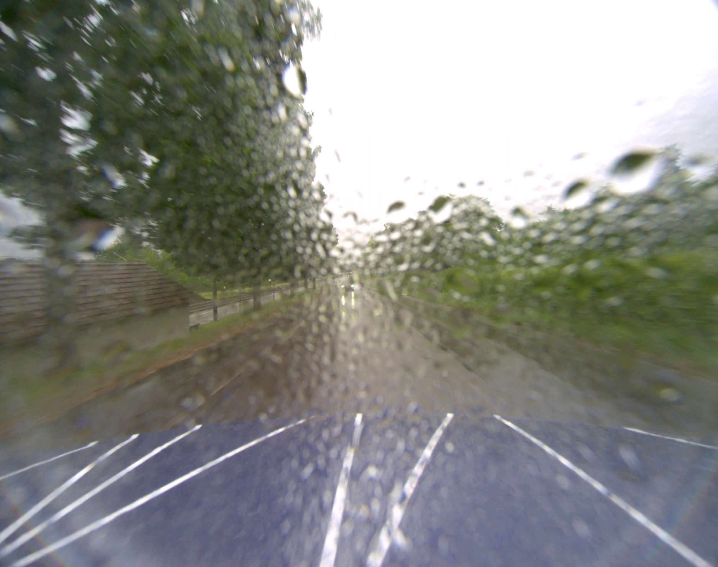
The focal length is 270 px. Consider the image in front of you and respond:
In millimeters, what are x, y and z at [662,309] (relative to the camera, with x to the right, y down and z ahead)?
(5952, 511, 5256)

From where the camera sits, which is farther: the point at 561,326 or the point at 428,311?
the point at 428,311

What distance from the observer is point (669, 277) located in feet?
18.5

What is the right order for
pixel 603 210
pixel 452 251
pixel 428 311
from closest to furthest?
pixel 603 210
pixel 428 311
pixel 452 251

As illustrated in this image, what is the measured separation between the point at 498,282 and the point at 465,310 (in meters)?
1.88

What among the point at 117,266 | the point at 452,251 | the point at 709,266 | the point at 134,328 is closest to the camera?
the point at 709,266

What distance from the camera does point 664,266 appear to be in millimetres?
6317

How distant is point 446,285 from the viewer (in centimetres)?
1821

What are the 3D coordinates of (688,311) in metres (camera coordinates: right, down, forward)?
(6.03, 0.50, 4.89)

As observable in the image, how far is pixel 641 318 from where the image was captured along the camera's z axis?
5.53m

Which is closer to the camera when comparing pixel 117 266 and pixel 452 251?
pixel 117 266

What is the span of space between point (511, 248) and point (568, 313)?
71.2 feet

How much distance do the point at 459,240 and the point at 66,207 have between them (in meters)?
39.5

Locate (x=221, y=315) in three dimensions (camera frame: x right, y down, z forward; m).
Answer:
(-13.91, 3.27, 27.31)

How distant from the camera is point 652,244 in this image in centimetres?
1295

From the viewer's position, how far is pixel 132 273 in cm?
1213

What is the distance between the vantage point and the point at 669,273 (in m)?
5.51

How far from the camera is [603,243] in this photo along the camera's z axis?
14.7 metres

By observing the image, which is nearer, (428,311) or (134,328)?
(134,328)

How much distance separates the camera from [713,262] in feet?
17.8

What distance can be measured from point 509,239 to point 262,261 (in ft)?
88.2

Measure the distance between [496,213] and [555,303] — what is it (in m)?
34.1

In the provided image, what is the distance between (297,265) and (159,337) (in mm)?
12865
